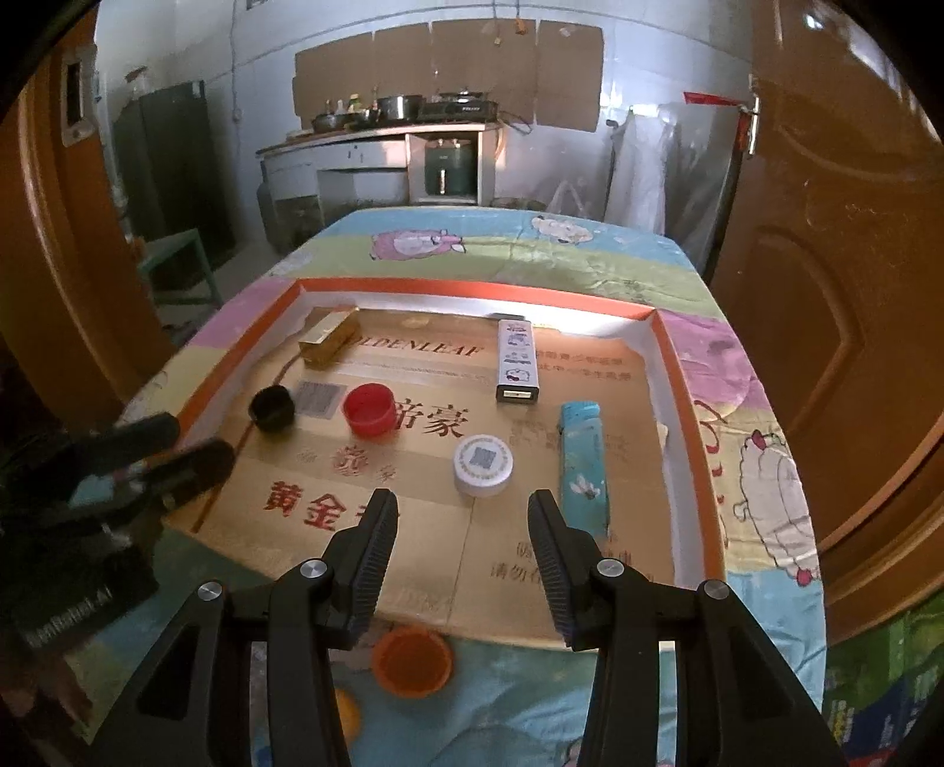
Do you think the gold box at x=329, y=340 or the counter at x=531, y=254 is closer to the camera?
The gold box.

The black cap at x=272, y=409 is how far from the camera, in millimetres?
Approx. 199mm.

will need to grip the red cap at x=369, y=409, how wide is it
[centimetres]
Approx. 3.0cm.

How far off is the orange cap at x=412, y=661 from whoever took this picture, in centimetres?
Approx. 11.6cm.

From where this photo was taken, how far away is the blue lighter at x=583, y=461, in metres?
Approx. 0.174m.

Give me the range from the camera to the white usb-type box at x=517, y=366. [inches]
Approx. 8.7in.

